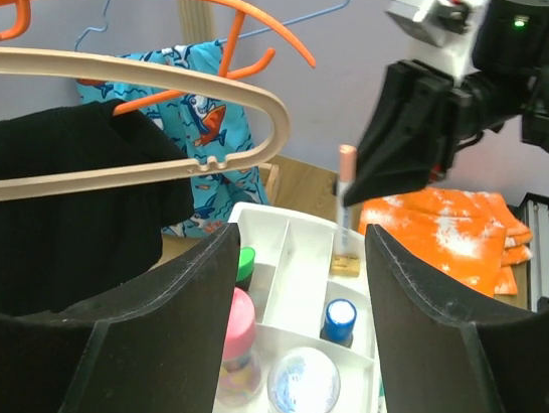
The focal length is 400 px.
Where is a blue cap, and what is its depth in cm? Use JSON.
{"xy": [341, 311], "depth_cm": 34.8}
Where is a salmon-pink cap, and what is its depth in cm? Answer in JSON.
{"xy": [240, 329], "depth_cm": 26.7}
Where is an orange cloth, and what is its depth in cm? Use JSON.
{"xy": [467, 234], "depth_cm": 72.3}
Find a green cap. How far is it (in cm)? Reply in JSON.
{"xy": [247, 266], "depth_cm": 34.0}
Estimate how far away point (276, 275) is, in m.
0.383
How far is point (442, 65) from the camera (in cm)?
31.7
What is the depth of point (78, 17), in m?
0.538
